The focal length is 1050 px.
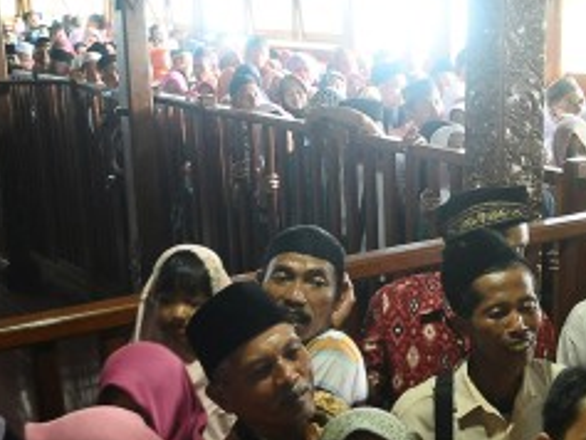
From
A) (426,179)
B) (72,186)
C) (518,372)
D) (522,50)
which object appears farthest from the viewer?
(72,186)

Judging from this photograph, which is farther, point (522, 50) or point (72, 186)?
point (72, 186)

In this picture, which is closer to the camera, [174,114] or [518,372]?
[518,372]

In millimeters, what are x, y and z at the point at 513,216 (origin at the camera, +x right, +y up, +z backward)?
(866, 21, -4107)

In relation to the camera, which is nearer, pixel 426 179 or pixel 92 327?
pixel 92 327

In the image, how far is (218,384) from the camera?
2782 millimetres

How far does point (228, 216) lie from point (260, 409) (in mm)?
4825

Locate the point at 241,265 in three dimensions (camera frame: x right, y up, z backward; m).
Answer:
(-0.35, -0.33, -7.52)

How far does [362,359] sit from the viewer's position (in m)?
3.59

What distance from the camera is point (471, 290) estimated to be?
3.05 meters

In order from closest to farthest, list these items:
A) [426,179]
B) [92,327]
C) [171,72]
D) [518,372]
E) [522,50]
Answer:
[518,372] → [92,327] → [522,50] → [426,179] → [171,72]

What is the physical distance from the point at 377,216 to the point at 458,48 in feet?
30.5

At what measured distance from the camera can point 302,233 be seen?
3.63 metres

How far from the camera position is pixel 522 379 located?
3.00 meters

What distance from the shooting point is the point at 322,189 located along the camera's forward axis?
20.9 ft

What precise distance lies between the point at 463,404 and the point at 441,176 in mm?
2572

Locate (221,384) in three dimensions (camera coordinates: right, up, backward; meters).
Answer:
(-0.18, -0.43, -2.77)

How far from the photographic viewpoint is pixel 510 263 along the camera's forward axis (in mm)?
3046

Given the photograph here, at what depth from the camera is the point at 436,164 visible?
5.35 metres

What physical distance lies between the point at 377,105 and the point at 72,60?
5.61 m

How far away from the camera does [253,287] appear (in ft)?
9.25

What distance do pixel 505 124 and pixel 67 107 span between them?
18.2 ft

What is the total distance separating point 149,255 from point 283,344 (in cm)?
602
